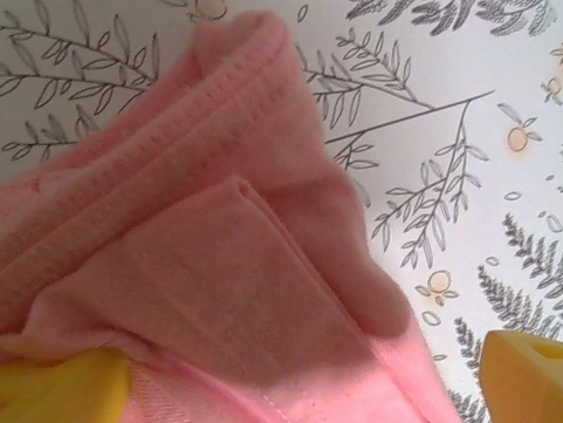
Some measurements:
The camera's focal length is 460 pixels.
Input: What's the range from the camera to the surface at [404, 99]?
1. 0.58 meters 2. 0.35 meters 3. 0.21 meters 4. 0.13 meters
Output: 4
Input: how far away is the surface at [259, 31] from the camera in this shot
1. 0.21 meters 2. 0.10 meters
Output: 2
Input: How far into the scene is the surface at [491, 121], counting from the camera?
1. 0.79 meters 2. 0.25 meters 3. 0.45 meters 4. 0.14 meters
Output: 4
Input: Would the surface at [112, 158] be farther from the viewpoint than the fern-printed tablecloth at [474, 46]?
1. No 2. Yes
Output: 1
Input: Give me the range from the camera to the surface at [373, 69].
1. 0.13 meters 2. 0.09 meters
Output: 1
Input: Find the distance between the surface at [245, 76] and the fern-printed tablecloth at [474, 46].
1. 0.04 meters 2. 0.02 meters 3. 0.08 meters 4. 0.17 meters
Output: 3
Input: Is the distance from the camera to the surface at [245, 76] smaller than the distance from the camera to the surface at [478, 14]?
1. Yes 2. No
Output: 1
